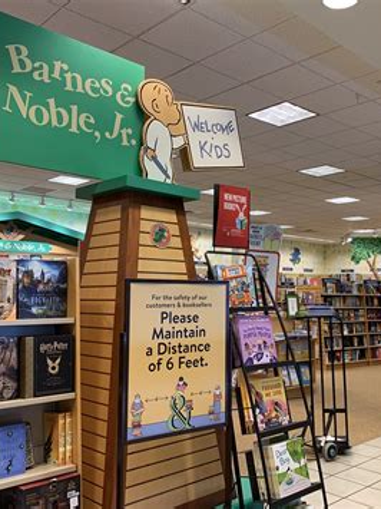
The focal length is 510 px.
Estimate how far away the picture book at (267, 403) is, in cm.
294.9
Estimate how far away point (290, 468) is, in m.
2.877
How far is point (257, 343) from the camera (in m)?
2.980
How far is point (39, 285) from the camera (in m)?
2.473
